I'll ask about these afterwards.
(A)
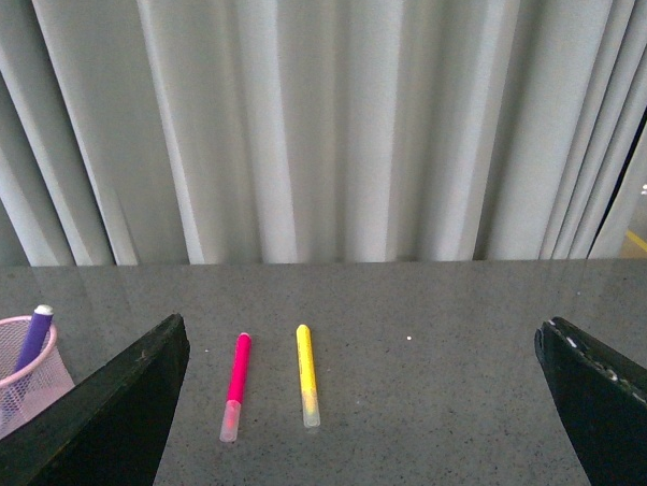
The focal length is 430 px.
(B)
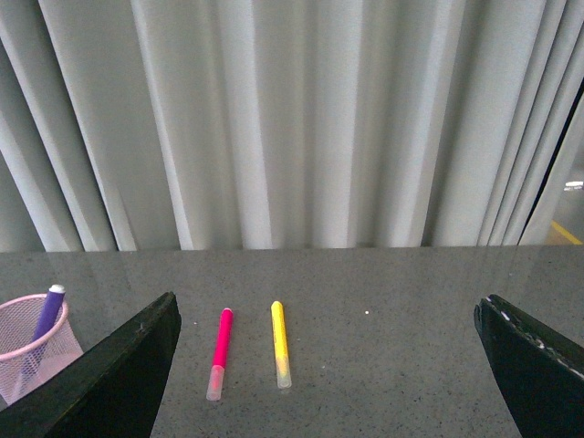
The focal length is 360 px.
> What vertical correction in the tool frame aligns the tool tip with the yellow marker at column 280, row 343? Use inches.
11.4 down
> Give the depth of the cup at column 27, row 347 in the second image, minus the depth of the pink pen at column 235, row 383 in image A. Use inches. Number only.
-4.6
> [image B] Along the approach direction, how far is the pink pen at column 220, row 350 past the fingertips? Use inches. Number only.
9.1
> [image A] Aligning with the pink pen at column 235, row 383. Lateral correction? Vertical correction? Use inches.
3.8 to the left; 11.3 down
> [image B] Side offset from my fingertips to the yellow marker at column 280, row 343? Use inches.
0.9 to the left
